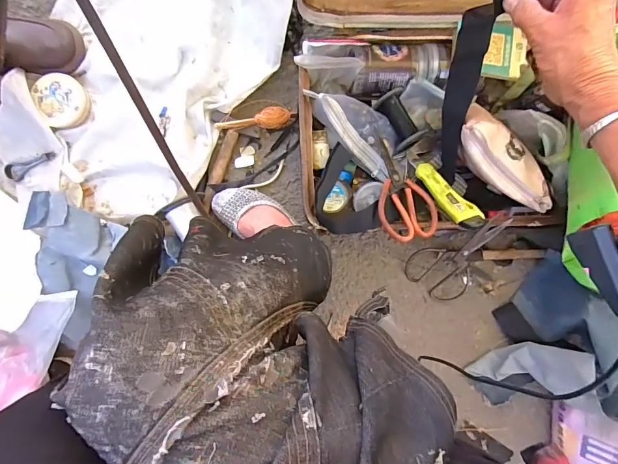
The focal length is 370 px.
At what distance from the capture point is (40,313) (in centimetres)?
62.5

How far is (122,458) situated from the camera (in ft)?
0.757

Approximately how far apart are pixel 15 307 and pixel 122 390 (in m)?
0.549

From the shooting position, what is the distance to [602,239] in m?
0.285

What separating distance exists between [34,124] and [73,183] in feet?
0.447

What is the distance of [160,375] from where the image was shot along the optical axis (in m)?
0.232

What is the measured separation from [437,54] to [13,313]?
84.4 cm

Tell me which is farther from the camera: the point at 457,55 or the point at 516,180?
the point at 516,180

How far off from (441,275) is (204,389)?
0.561 m

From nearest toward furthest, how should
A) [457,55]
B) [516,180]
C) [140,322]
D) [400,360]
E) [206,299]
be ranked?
[140,322]
[206,299]
[400,360]
[457,55]
[516,180]

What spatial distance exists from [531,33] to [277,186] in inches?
18.34

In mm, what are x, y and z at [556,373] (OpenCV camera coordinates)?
(420, 239, 625)

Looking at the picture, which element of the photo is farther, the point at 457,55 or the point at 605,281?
the point at 457,55

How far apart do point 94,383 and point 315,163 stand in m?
0.500

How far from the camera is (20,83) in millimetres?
702

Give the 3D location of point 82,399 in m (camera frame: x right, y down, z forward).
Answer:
(-0.141, 0.104, 0.229)

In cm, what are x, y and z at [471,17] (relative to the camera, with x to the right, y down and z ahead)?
(20.3, -26.8, 46.0)

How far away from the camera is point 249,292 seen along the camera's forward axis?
1.048 ft

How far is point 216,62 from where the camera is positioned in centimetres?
69.9

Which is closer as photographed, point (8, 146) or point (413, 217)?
point (413, 217)

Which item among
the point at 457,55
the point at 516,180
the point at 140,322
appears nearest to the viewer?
the point at 140,322

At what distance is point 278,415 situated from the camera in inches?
9.98

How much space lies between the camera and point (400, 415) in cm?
28.0
